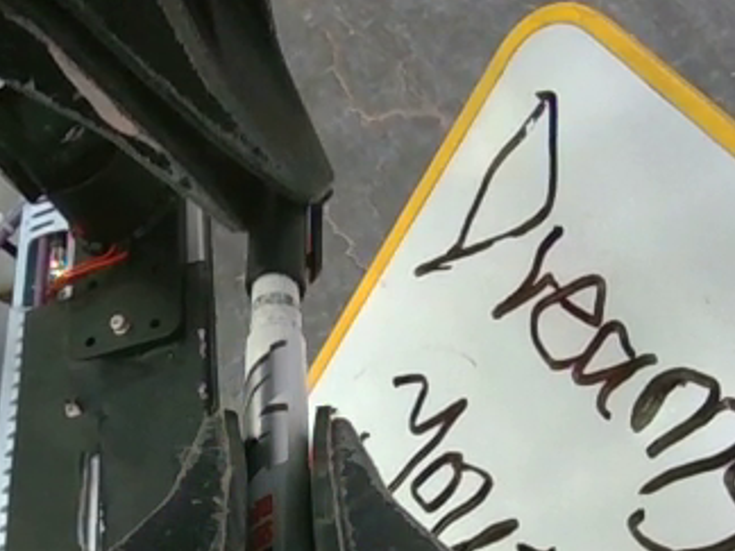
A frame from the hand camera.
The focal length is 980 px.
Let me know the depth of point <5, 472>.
510 mm

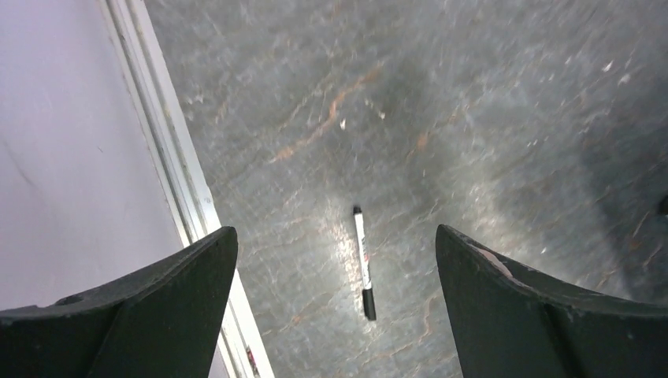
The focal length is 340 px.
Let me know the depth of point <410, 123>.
406 mm

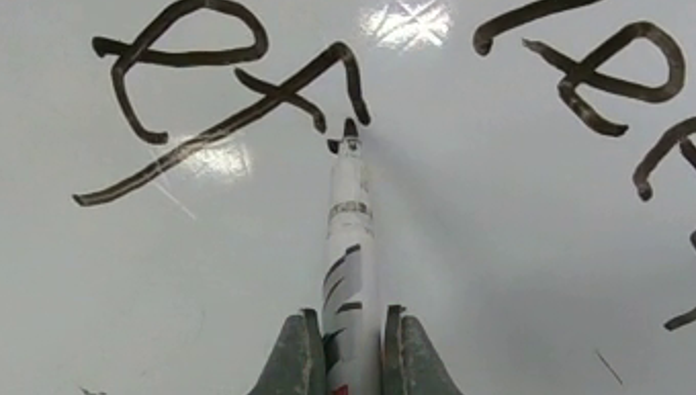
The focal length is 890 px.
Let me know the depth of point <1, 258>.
235 mm

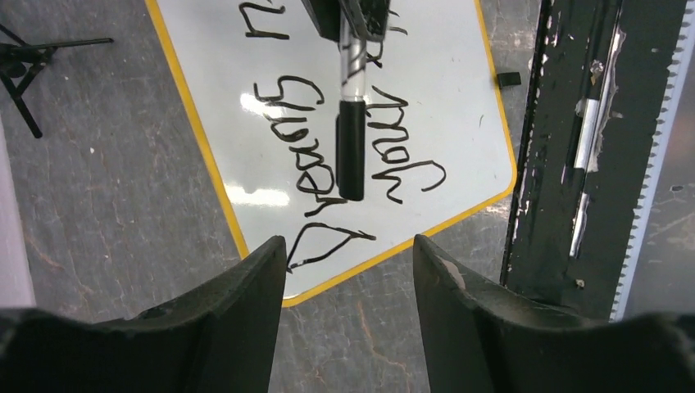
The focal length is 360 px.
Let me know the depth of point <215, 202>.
465 mm

